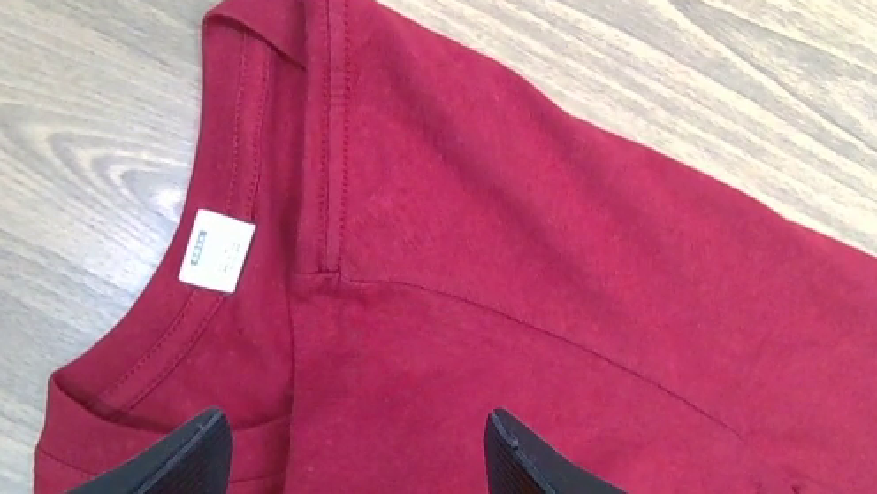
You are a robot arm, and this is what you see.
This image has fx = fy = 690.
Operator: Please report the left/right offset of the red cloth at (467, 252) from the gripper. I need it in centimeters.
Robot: 3.8 right
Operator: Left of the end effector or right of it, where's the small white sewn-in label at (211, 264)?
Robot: left
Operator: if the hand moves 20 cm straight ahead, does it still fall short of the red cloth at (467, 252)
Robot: Nope.
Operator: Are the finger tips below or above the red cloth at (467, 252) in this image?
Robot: Below.
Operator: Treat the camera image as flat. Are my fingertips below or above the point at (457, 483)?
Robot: Above.
